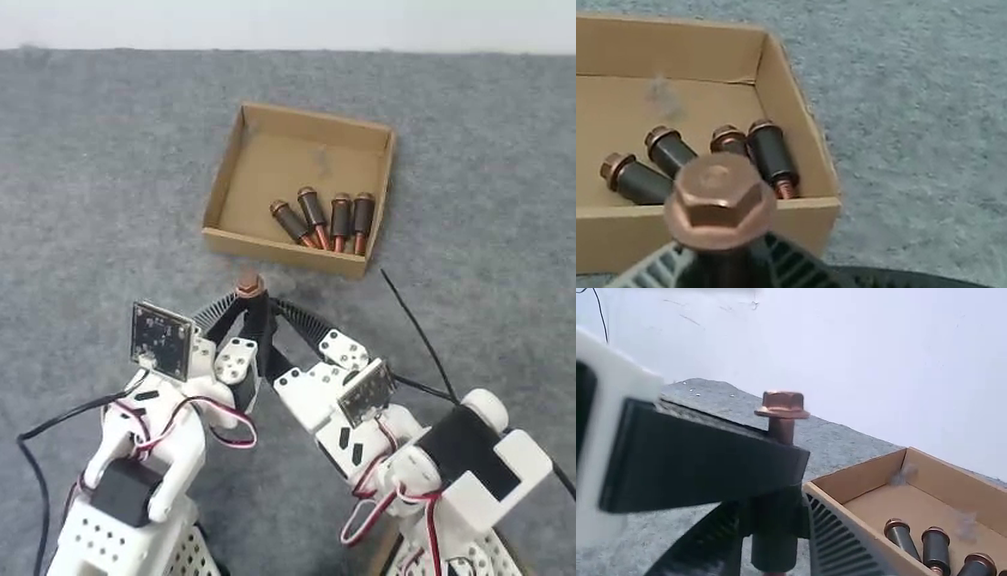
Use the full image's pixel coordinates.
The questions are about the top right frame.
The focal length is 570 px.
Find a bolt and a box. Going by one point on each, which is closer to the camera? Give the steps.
Bolt: pixel (722, 198), depth ≈ 10.9 cm
Box: pixel (593, 238), depth ≈ 24.4 cm
Depths: 10.9 < 24.4
Closer to the camera: bolt
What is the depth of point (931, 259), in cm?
31.1
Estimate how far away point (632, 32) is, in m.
0.36
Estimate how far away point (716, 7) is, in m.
0.48
